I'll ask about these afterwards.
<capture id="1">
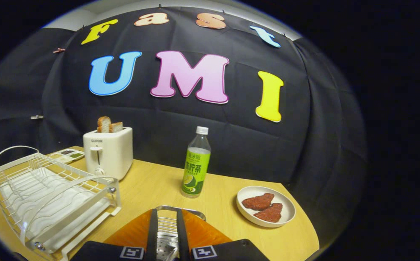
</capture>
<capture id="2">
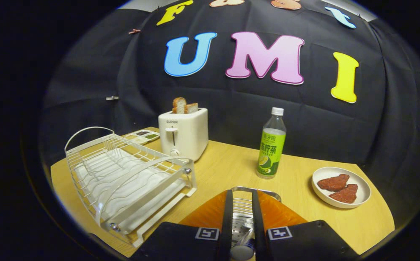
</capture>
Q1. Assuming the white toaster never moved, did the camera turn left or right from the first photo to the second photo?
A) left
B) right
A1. A) left

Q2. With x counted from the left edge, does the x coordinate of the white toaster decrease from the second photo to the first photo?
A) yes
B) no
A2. A) yes

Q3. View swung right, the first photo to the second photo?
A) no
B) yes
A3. A) no

